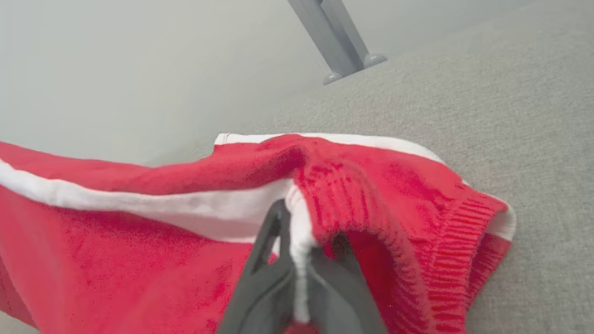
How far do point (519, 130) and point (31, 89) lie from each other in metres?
0.978

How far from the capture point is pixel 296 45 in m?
0.658

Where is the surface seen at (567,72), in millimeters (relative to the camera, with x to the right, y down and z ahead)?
(150, -52, 221)

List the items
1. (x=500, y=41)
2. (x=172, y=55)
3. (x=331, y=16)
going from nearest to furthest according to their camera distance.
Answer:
(x=500, y=41) < (x=331, y=16) < (x=172, y=55)

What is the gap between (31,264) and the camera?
198 millimetres

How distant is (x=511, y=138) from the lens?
208mm

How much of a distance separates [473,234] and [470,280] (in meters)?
0.022

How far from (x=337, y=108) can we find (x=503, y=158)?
6.19 inches

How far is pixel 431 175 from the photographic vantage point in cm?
17.3

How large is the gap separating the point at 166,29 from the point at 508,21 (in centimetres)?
56.3

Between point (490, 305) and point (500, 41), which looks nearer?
point (490, 305)

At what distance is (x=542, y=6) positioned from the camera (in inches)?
11.40

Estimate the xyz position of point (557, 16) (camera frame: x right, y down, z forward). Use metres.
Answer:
(0.176, -0.101, 0.268)

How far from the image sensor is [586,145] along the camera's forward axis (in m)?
0.181

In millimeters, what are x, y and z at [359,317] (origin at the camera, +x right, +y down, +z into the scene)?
(10, 24, 67)

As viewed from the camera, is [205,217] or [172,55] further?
[172,55]

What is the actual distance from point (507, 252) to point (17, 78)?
100.6cm

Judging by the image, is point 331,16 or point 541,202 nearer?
point 541,202

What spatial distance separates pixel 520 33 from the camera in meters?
0.275

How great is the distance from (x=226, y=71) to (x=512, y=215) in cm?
63.1

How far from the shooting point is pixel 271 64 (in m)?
0.697

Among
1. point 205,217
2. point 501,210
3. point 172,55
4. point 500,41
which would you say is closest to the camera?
point 205,217

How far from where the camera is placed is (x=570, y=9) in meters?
0.266
